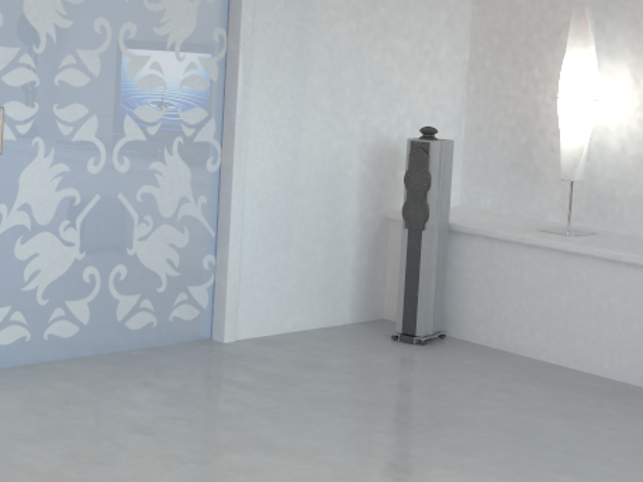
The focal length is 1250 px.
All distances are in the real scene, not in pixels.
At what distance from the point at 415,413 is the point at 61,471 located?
5.23ft

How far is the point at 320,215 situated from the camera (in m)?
7.01

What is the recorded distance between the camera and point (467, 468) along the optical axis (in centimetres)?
479

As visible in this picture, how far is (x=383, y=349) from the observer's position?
6686mm

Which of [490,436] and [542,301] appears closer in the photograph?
[490,436]

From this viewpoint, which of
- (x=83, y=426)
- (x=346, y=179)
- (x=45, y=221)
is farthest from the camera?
(x=346, y=179)

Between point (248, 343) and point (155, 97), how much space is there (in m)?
1.39

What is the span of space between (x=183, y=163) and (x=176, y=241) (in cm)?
40

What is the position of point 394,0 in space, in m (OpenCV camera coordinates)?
(0.42, -1.39, 7.15)

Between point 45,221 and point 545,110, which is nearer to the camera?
point 45,221

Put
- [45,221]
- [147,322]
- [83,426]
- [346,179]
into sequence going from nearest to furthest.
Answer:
[83,426] < [45,221] < [147,322] < [346,179]

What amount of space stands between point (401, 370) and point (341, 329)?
3.03ft

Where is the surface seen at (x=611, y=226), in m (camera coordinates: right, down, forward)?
(1.62, -0.07, 6.90)

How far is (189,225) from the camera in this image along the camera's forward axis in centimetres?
655

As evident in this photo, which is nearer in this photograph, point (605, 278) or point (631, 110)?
point (605, 278)

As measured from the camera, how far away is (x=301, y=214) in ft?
22.7

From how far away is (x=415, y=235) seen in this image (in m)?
6.77

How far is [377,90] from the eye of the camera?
7.16 meters

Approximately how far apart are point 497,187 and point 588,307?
1399mm

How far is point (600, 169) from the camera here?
6930 mm

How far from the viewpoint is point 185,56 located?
6.37 meters

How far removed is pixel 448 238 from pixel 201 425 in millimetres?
2297

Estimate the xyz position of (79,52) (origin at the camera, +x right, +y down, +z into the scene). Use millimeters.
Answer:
(-1140, -895, 5983)
